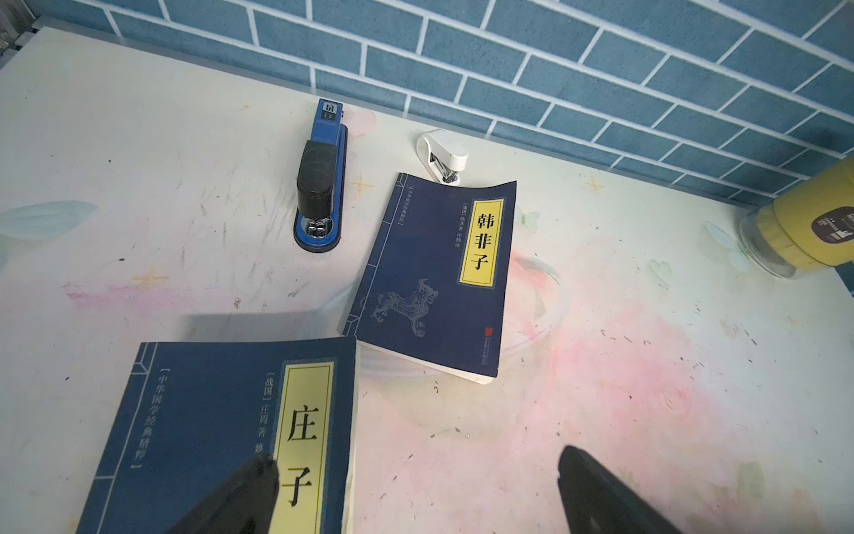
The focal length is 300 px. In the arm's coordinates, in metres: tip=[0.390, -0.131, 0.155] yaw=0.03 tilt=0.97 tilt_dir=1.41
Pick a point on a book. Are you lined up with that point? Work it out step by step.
Book: pixel (428, 305)
Spot straight below the gripper: (365, 452)
Gap right in the image ≈ 0.045 m
Gap up in the image ≈ 0.107 m
Image right, in the arm's axes = (cos(yaw), sin(yaw)) = (cos(0.03), sin(0.03)) = (1.000, 0.030)
Image up, in the arm's axes = (-sin(yaw), cos(yaw)) = (-0.030, 1.000)
Move = gap right × image right + gap up × image up = 0.045 × (1.000, 0.030) + 0.107 × (-0.030, 1.000) = (0.042, 0.108) m
Target = tip + move = (0.390, -0.131) + (0.042, 0.108) = (0.432, -0.023) m
Distance to move = √(0.042² + 0.108²) = 0.116 m
Lined up (within 0.02 m)? 0.116 ≥ 0.02, so no
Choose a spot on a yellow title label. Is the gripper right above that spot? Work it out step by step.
Yellow title label: pixel (485, 227)
Spot straight below the gripper: (365, 452)
Gap right in the image ≈ 0.100 m
Gap up in the image ≈ 0.183 m
Image right, in the arm's axes = (cos(yaw), sin(yaw)) = (cos(0.03), sin(0.03)) = (1.000, 0.030)
Image up, in the arm's axes = (-sin(yaw), cos(yaw)) = (-0.030, 1.000)
Move = gap right × image right + gap up × image up = 0.100 × (1.000, 0.030) + 0.183 × (-0.030, 1.000) = (0.095, 0.186) m
Target = tip + move = (0.390, -0.131) + (0.095, 0.186) = (0.485, 0.055) m
Distance to move = √(0.095² + 0.186²) = 0.209 m
Lined up (within 0.02 m)? 0.209 ≥ 0.02, so no
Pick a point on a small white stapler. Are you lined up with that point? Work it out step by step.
Small white stapler: pixel (443, 156)
Spot straight below the gripper: (365, 452)
Gap right in the image ≈ 0.058 m
Gap up in the image ≈ 0.259 m
Image right, in the arm's axes = (cos(yaw), sin(yaw)) = (cos(0.03), sin(0.03)) = (1.000, 0.030)
Image up, in the arm's axes = (-sin(yaw), cos(yaw)) = (-0.030, 1.000)
Move = gap right × image right + gap up × image up = 0.058 × (1.000, 0.030) + 0.259 × (-0.030, 1.000) = (0.050, 0.261) m
Target = tip + move = (0.390, -0.131) + (0.050, 0.261) = (0.440, 0.130) m
Distance to move = √(0.050² + 0.261²) = 0.266 m
Lined up (within 0.02 m)? 0.266 ≥ 0.02, so no
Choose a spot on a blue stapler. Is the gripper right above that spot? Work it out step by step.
Blue stapler: pixel (324, 152)
Spot straight below the gripper: (365, 452)
Gap right in the image ≈ -0.056 m
Gap up in the image ≈ 0.205 m
Image right, in the arm's axes = (cos(yaw), sin(yaw)) = (cos(0.03), sin(0.03)) = (1.000, 0.030)
Image up, in the arm's axes = (-sin(yaw), cos(yaw)) = (-0.030, 1.000)
Move = gap right × image right + gap up × image up = -0.056 × (1.000, 0.030) + 0.205 × (-0.030, 1.000) = (-0.062, 0.203) m
Target = tip + move = (0.390, -0.131) + (-0.062, 0.203) = (0.328, 0.072) m
Distance to move = √((-0.062)² + 0.203²) = 0.212 m
Lined up (within 0.02 m)? 0.212 ≥ 0.02, so no
